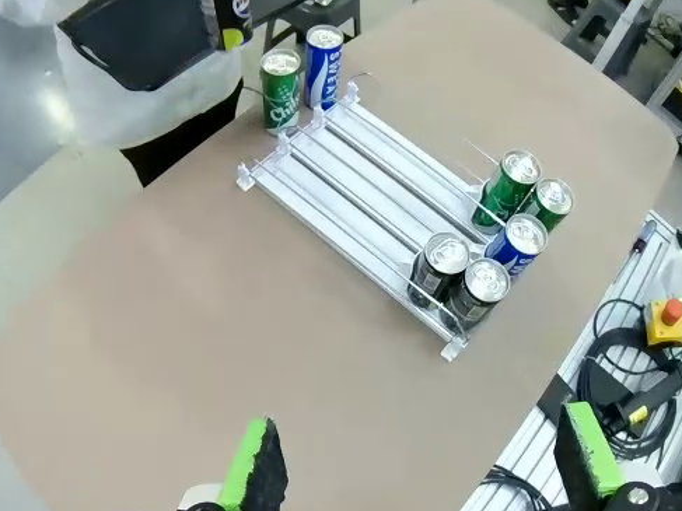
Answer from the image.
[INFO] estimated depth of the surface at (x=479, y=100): 822mm
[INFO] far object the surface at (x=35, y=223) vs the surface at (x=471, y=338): The surface at (x=35, y=223)
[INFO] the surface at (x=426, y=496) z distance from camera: 543mm
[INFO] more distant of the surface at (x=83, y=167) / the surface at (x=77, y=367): The surface at (x=83, y=167)
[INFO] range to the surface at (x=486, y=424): 585mm
